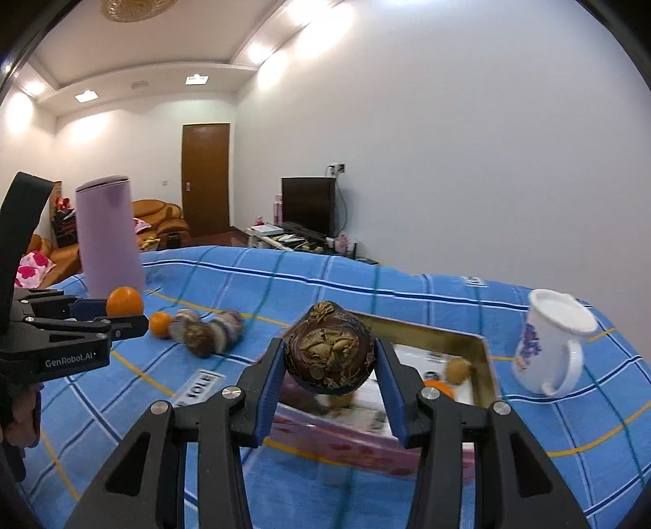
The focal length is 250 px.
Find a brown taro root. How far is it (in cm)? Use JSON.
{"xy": [328, 353], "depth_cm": 10.3}
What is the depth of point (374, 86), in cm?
131.5
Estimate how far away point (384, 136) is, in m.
1.389
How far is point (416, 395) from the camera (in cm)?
7.4
